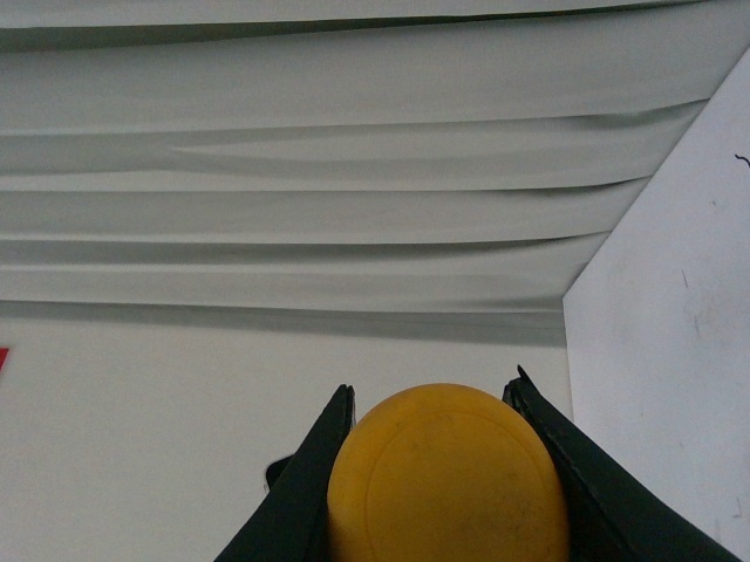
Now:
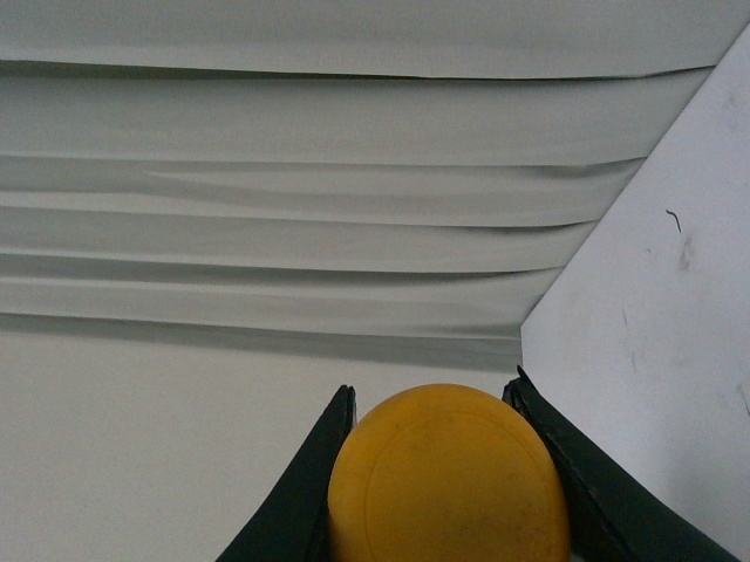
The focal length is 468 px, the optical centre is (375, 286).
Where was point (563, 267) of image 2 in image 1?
[611, 230]
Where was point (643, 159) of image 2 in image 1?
[706, 101]
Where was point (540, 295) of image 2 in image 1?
[585, 263]
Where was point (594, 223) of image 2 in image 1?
[648, 178]
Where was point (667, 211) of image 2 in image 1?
[736, 156]
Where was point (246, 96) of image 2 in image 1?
[266, 52]
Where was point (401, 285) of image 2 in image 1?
[436, 257]
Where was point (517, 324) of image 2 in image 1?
[559, 296]
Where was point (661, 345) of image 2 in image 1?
[731, 308]
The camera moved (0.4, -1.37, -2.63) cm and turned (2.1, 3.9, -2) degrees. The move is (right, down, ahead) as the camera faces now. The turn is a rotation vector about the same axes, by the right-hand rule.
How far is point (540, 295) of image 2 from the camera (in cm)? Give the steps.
In image 1: (585, 263)
Lens distortion: small
With the camera's turn undone = (585, 263) rotated by (-2.1, -3.9, 2) degrees = (548, 287)
Disparity in x = 548 - 540 = 8 px, too small to triangulate
Depth by eye: about 76.6 cm
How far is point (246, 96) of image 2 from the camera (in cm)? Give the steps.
In image 1: (266, 52)
Lens distortion: small
With the camera's turn undone = (266, 52) rotated by (-2.1, -3.9, 2) degrees = (242, 65)
Disparity in y = 65 - 96 = -31 px
Pixels from centre = 65 - 286 = -221 px
Depth = (focal length * move down - pixels from centre * move ahead) / disparity = (468 * (-1.37) - (-221) * (-2.63)) / (-31) = (-641.16 - 581.23) / (-31) = -1222.39 / (-31) = 39.4 cm
